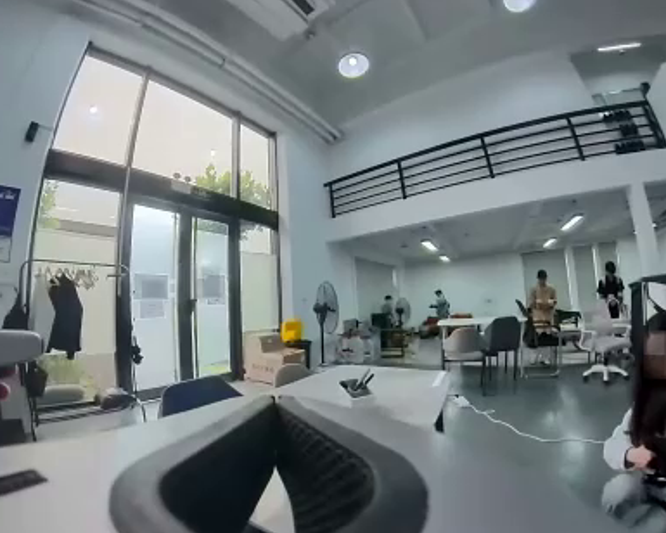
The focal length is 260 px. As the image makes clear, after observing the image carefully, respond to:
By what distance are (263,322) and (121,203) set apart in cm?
260.3

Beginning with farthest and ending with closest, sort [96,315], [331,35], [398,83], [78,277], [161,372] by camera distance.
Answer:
[398,83] > [331,35] > [161,372] > [96,315] > [78,277]

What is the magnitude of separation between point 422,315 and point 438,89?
16.784ft

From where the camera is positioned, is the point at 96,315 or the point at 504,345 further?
the point at 504,345

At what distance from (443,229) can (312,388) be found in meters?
4.481

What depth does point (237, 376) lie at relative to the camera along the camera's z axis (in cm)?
325.3

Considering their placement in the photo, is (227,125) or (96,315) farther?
(227,125)

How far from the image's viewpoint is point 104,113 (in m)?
2.056

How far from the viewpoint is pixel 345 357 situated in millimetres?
4403

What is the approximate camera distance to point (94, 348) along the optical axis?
6.004 feet

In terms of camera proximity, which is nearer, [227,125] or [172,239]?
[172,239]

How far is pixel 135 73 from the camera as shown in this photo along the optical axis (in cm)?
237.3

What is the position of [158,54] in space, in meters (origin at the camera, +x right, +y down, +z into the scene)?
(-2.178, -2.885, 2.363)

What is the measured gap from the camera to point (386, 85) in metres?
4.562

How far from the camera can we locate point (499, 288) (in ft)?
20.674

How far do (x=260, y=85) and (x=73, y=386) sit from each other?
4807 mm

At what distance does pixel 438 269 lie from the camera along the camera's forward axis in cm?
669.4

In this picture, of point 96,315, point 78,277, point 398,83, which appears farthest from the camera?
point 398,83

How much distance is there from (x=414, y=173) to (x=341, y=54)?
8.656ft

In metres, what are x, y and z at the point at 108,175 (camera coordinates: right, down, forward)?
(-2.393, -1.022, 2.073)

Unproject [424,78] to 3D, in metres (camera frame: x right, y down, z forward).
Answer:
(1.803, -3.406, 4.168)

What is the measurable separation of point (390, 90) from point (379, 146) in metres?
1.164

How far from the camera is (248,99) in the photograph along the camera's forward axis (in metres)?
3.649
